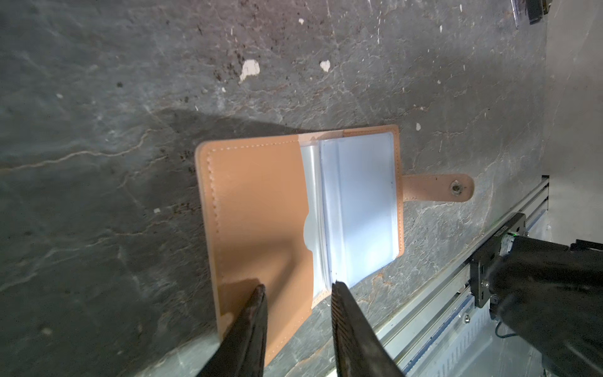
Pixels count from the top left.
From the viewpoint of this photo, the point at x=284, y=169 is 10.7cm away.
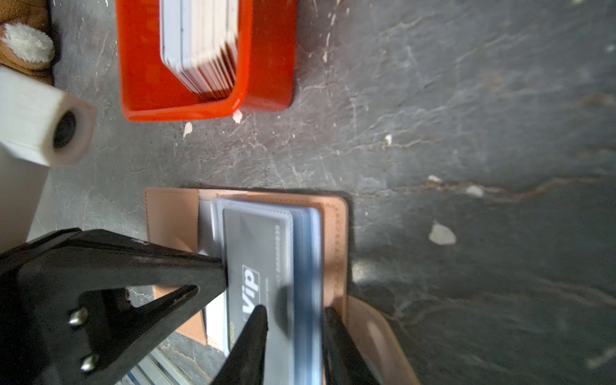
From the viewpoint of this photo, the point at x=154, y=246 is 12.4cm away.
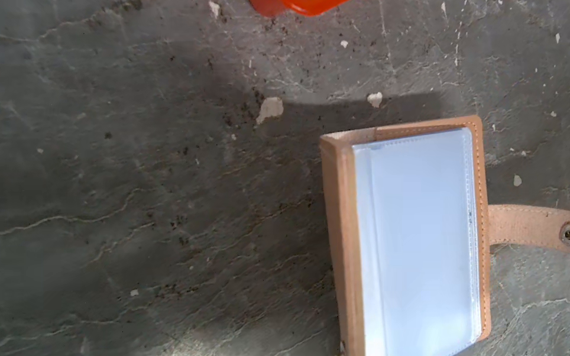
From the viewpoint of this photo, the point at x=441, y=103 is 19.8cm away.
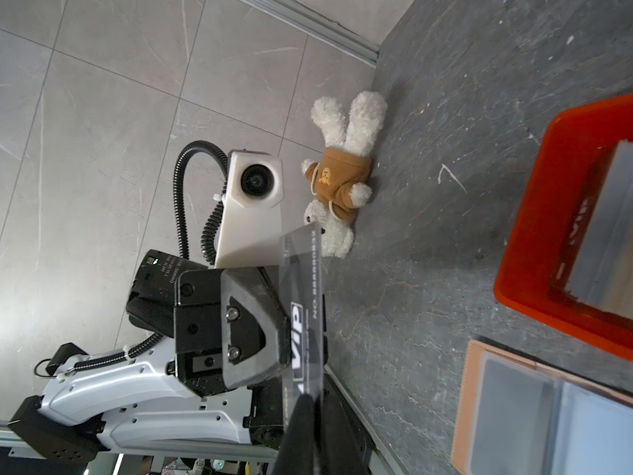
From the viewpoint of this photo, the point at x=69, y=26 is 64.6cm away.
